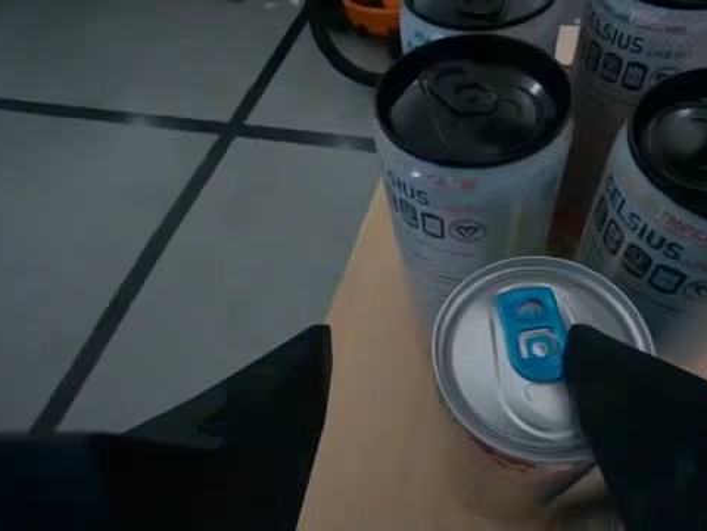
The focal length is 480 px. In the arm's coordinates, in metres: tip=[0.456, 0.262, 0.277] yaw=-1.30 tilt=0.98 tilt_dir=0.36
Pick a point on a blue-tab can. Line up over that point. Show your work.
Blue-tab can: pixel (542, 347)
Where the gripper would land: (463, 361)
Error right in the picture ≈ 0.019 m
Error up in the picture ≈ 0.001 m
Picture right, in the arm's axes = (cos(yaw), sin(yaw)) = (cos(-1.30), sin(-1.30)) = (0.267, -0.964)
Picture up, in the arm's axes = (-sin(yaw), cos(yaw)) = (0.964, 0.267)
Move = error right · picture right + error up · picture up = 0.019 · (0.267, -0.964) + 0.001 · (0.964, 0.267) = (0.006, -0.018) m
New position = tip + move = (0.456, 0.262) + (0.006, -0.018) = (0.462, 0.244) m
Distance to move = √(0.006² + (-0.018)²) = 0.019 m
Lined up before moving (within 0.02 m)? 0.019 < 0.02, so yes
